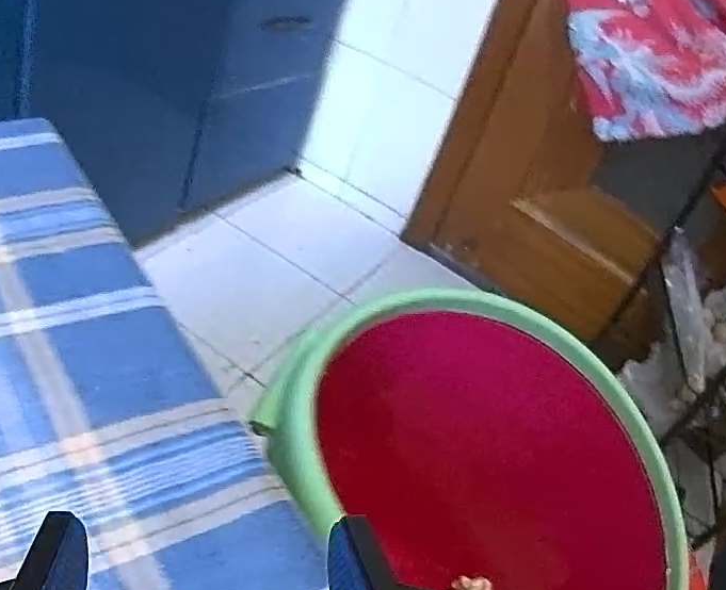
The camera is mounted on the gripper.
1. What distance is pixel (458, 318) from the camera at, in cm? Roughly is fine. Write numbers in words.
Thirty-nine centimetres.
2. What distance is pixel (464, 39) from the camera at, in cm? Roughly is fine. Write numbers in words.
One hundred twenty-one centimetres.
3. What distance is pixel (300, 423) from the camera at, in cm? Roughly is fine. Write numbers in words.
Twenty-seven centimetres.
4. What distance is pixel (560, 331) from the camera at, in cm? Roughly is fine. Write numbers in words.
Forty centimetres.
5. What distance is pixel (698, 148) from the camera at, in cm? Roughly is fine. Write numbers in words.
One hundred seven centimetres.
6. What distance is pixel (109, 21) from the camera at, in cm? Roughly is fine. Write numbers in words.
Seventy-five centimetres.
